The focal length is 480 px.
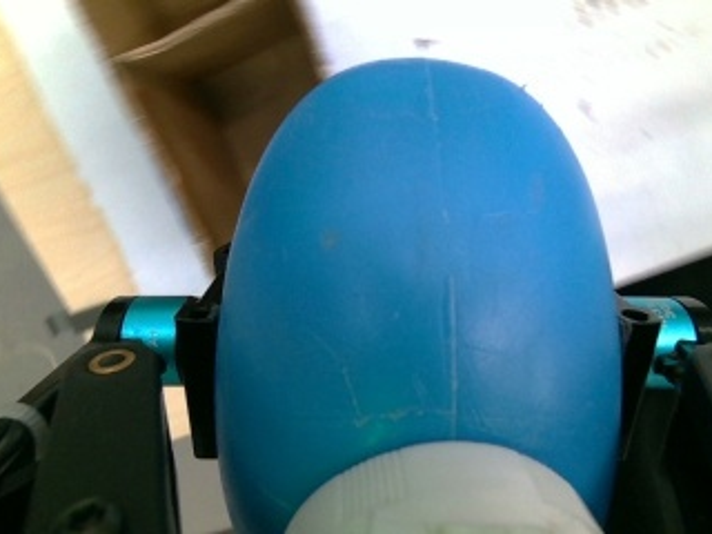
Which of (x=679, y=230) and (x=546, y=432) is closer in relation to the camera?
(x=546, y=432)

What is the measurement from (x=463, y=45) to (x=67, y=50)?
1.038 ft

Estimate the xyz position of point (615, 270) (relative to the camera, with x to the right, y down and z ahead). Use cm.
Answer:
(23.5, 0.3, 43.8)

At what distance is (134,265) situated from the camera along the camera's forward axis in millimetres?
431

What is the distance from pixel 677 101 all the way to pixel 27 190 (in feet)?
1.825

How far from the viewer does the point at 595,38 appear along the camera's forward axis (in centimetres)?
38.3

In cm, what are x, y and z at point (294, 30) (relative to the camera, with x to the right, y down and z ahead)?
(-4.7, -18.1, 36.7)

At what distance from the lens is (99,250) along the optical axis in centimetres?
43.1

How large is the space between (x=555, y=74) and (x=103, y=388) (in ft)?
1.364

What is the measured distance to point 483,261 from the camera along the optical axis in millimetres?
67

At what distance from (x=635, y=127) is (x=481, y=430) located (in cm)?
42.7

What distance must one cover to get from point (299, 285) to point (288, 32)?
1.135 ft

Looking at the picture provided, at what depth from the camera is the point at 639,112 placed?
39.9cm

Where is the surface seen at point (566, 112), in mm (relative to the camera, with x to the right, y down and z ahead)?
(174, -128, 398)

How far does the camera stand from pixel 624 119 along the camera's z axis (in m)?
0.400

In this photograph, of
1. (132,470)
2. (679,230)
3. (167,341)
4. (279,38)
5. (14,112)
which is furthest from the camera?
(679,230)

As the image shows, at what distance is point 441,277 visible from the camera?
0.066 meters

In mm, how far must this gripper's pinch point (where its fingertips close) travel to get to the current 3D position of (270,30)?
283

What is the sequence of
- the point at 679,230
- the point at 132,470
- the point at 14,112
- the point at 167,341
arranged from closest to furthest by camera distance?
1. the point at 132,470
2. the point at 167,341
3. the point at 14,112
4. the point at 679,230

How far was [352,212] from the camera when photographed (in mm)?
70

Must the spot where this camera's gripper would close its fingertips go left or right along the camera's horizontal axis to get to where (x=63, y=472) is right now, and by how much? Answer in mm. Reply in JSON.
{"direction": "left", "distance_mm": 41}

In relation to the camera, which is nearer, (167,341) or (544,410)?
(544,410)

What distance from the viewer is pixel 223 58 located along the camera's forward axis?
1.122 ft

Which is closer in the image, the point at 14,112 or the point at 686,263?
the point at 14,112

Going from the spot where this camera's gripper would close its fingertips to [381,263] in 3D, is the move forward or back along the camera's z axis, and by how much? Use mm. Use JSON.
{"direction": "back", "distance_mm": 46}

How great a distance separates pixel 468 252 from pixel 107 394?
0.053 meters

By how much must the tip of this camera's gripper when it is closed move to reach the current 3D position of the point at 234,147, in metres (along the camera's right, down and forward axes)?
(-0.109, -0.106, 0.284)
